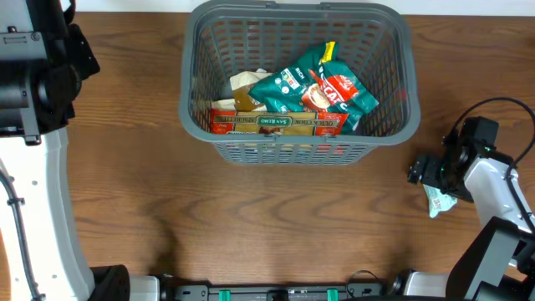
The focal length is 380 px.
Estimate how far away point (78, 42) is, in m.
0.51
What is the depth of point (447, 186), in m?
0.77
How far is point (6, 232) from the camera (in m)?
0.35
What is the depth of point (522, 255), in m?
0.47
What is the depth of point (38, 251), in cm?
35.2
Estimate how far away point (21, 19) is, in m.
0.35
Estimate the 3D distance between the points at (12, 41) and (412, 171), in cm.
74.1
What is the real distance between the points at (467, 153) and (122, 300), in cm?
56.5
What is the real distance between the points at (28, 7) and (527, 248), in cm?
60.0
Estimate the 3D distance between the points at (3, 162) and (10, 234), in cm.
6.9
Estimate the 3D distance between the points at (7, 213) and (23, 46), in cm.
15.6
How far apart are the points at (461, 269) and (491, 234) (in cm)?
6.8
